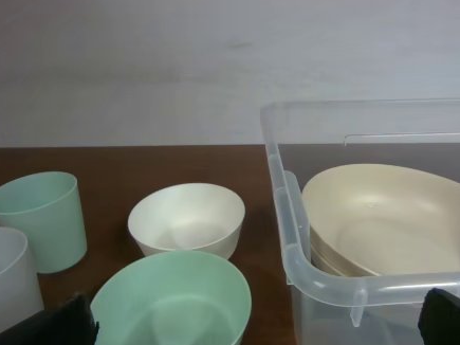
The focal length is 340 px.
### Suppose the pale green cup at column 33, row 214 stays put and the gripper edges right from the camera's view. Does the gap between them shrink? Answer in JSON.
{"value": "no"}

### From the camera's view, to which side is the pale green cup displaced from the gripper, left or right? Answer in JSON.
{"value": "left"}

